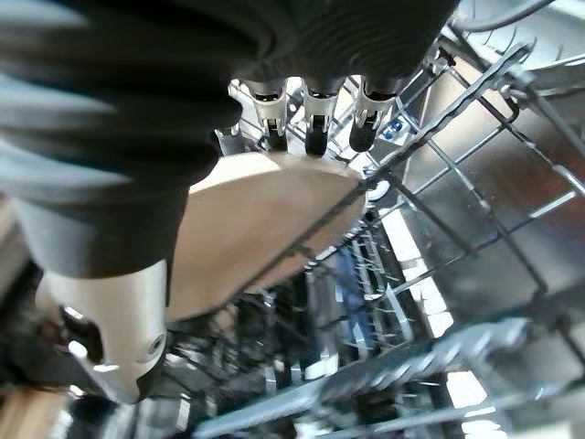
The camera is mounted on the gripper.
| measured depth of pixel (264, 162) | 142 millimeters |
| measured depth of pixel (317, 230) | 186 millimeters |
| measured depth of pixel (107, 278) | 68 millimeters |
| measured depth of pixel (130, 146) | 51 millimeters |
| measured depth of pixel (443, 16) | 68 millimeters |
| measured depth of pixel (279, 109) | 152 millimeters |
